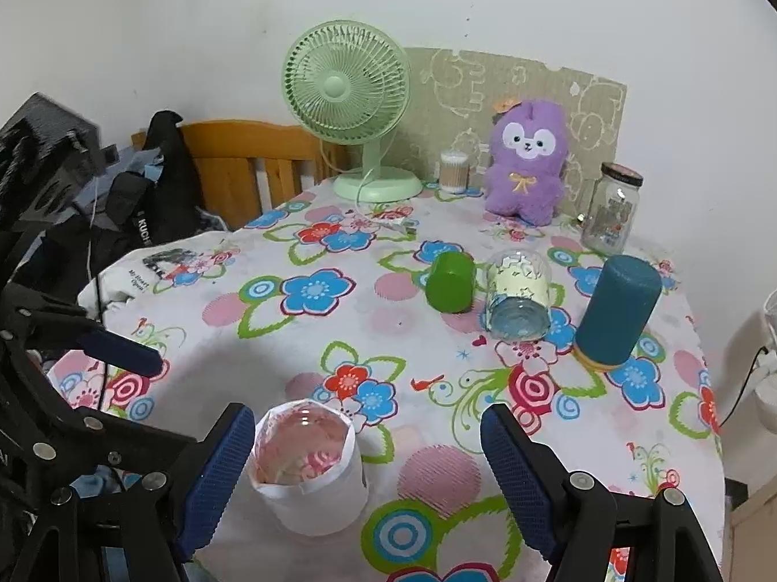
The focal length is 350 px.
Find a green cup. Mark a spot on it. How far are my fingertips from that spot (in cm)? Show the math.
Where the fingertips would meet: pixel (370, 413), depth ≈ 12.9 cm
Green cup: pixel (451, 282), depth ≈ 34.2 cm
Forward = object depth − fingertip depth = 34.2 − 12.9 = 21.3 cm
Right of the fingertips ≈ 8.2 cm
Down from the fingertips ≈ -7.0 cm
Distance = √(forward² + right² + down²) = √(21.3² + 8.2² + (-7.0)²) = 23.9 cm
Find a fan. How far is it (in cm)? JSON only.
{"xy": [350, 97], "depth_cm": 46.0}
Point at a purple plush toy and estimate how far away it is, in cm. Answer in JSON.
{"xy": [527, 160], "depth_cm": 48.8}
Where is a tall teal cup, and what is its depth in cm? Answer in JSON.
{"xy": [619, 310], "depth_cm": 25.1}
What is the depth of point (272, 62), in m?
0.673
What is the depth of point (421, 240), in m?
0.490
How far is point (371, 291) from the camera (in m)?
0.398
